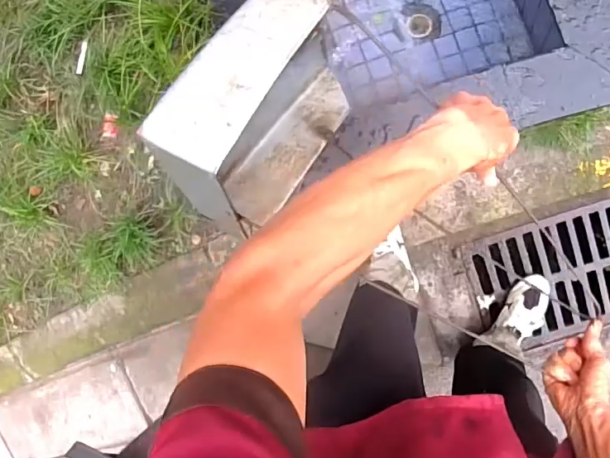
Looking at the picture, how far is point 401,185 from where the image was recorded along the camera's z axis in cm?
34.5

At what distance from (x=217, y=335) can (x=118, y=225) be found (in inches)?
42.12

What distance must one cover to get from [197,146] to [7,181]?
1.129 m

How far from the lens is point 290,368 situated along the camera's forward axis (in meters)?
0.256

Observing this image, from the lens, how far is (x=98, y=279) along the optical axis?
52.21 inches

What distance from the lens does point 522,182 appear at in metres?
1.022

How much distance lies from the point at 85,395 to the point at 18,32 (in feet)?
3.724

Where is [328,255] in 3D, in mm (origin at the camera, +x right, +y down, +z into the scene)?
(15, 16, 310)

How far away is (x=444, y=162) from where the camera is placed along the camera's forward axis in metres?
0.372

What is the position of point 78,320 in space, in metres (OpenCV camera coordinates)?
(-0.714, 0.254, 1.453)

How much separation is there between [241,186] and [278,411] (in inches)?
21.84

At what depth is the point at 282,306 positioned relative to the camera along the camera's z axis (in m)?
0.279

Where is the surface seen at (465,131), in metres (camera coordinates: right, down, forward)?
(0.124, -0.081, 0.386)

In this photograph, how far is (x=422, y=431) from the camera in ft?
1.448

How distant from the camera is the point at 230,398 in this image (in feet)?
0.746

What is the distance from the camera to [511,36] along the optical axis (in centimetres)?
95.9
